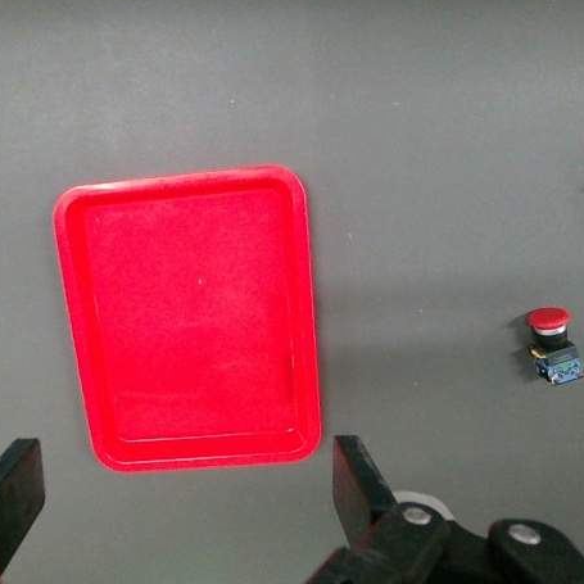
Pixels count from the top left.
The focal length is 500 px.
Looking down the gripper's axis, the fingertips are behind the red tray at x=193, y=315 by 0.400 m.
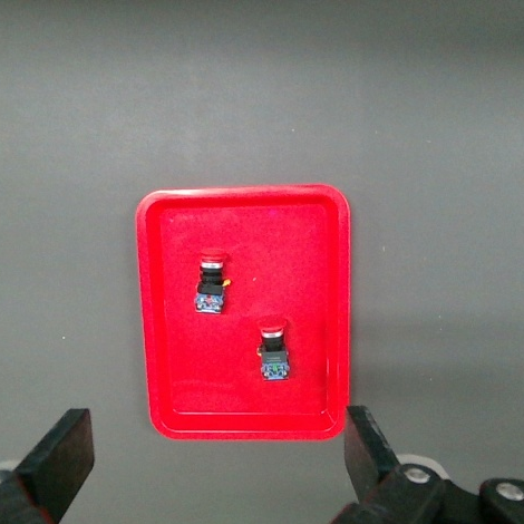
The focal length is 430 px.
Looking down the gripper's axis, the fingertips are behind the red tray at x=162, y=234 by 0.411 m.
